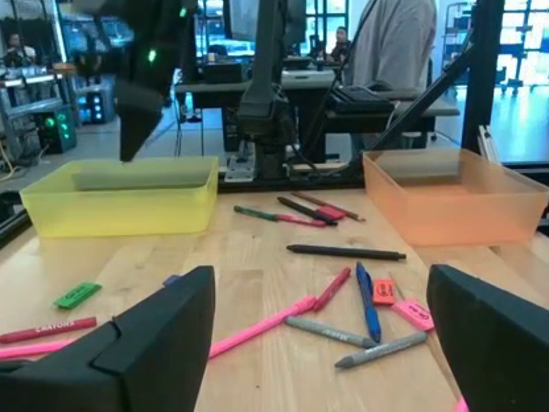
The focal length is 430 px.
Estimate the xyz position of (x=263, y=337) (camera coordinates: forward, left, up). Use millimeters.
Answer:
(378, 10, -117)

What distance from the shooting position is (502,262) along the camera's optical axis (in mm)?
487

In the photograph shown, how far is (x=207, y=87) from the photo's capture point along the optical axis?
1.194 metres

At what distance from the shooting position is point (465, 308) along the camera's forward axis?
87 millimetres

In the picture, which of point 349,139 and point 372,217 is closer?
point 372,217

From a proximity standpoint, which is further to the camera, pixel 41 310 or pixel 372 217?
pixel 372 217

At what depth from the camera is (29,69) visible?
4.636 meters

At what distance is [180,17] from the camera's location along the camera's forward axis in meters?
0.507

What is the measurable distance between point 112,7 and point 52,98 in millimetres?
5276

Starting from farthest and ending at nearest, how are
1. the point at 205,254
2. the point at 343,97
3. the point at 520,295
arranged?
the point at 343,97 > the point at 205,254 > the point at 520,295

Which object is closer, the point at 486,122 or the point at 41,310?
the point at 41,310

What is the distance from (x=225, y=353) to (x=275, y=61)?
50.3 cm

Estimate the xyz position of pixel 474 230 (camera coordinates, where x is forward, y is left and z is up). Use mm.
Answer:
(526, -251, -31)

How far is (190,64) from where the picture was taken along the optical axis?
1240mm

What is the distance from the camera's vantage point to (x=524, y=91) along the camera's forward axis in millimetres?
4049

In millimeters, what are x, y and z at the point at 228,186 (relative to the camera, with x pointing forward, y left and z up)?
(761, 80, 34)

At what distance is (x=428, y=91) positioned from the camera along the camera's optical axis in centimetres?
73.0

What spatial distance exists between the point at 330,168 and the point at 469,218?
0.340m

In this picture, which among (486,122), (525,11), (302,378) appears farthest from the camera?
(525,11)

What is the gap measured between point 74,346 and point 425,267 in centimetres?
46.9

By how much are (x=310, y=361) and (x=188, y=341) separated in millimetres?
286

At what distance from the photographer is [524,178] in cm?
56.3

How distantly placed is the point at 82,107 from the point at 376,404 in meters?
5.761
